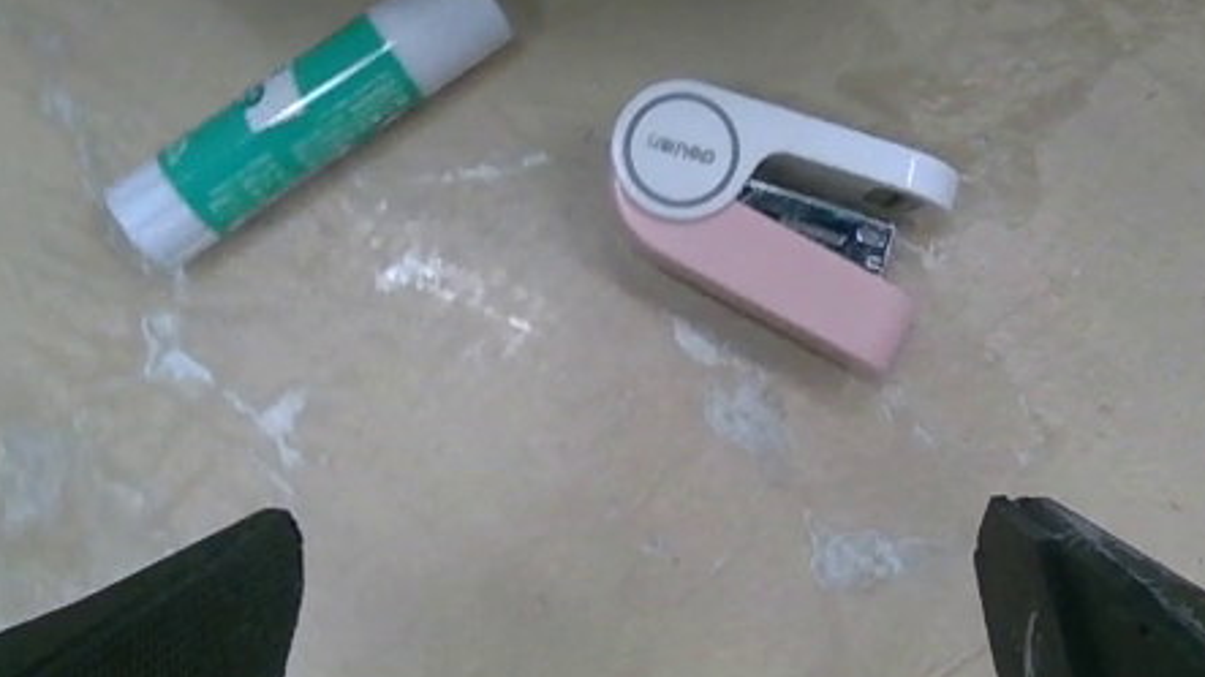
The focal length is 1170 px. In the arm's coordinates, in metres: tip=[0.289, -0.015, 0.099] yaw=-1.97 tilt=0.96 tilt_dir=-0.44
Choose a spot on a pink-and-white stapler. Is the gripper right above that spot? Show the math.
Pink-and-white stapler: pixel (762, 194)
Going straight down, the gripper lands at: (650, 498)
Error right in the image ≈ 0.020 m
Error up in the image ≈ 0.057 m
Image right, in the arm's axes = (cos(yaw), sin(yaw)) = (cos(-1.97), sin(-1.97)) = (-0.389, -0.921)
Image up, in the arm's axes = (-sin(yaw), cos(yaw)) = (0.921, -0.389)
Move = error right × image right + error up × image up = 0.020 × (-0.389, -0.921) + 0.057 × (0.921, -0.389) = (0.045, -0.041) m
Goal = tip + move = (0.289, -0.015) + (0.045, -0.041) = (0.334, -0.056) m
Length of the move = √(0.045² + (-0.041)²) = 0.061 m
Lined up (within 0.02 m)? 0.061 ≥ 0.02, so no
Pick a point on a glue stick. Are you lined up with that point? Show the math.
Glue stick: pixel (314, 112)
Going straight down, the gripper lands at: (650, 498)
Error right in the image ≈ -0.064 m
Error up in the image ≈ 0.073 m
Image right, in the arm's axes = (cos(yaw), sin(yaw)) = (cos(-1.97), sin(-1.97)) = (-0.389, -0.921)
Image up, in the arm's axes = (-sin(yaw), cos(yaw)) = (0.921, -0.389)
Move = error right × image right + error up × image up = -0.064 × (-0.389, -0.921) + 0.073 × (0.921, -0.389) = (0.092, 0.031) m
Goal = tip + move = (0.289, -0.015) + (0.092, 0.031) = (0.381, 0.016) m
Length of the move = √(0.092² + 0.031²) = 0.097 m
Lined up (within 0.02 m)? 0.097 ≥ 0.02, so no
